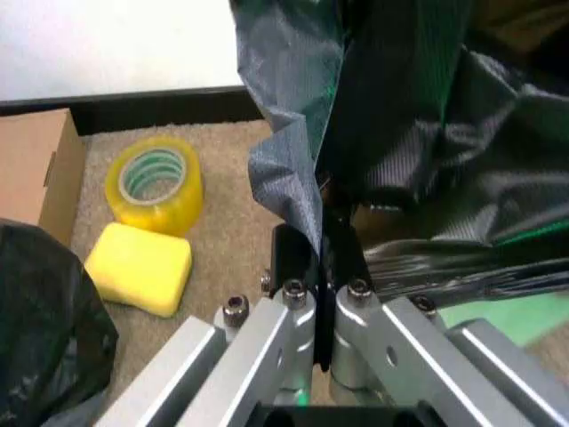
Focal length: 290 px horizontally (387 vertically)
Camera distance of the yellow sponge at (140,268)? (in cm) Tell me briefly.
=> About 32.9 cm from the camera.
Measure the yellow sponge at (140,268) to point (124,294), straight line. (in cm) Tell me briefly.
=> 2.7 cm
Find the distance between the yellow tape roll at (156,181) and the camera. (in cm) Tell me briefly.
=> Estimated at 43.1 cm.
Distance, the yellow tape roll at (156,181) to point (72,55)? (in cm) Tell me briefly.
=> Around 18.3 cm.
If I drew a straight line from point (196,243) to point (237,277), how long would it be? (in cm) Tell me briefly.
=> Close to 7.0 cm.
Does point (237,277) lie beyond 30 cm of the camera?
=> Yes
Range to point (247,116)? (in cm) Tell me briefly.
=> About 51.2 cm.
